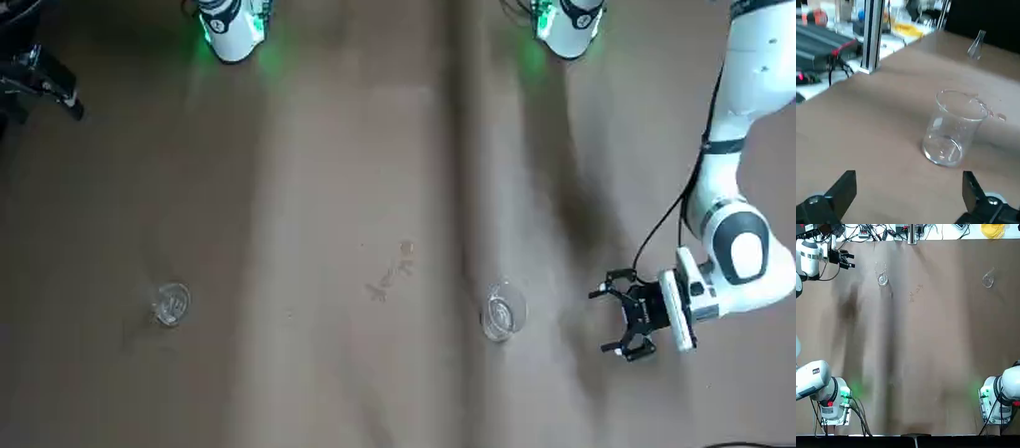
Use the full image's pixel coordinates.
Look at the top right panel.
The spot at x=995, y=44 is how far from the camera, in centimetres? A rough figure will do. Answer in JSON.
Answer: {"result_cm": 150}
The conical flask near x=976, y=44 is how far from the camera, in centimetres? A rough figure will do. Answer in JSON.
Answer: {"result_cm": 104}
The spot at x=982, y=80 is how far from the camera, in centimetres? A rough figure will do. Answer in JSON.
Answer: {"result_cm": 76}
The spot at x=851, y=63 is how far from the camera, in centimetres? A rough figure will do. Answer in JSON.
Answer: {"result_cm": 64}
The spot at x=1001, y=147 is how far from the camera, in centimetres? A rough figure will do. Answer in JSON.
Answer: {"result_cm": 42}
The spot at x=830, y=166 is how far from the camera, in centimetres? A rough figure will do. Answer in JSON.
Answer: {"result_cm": 30}
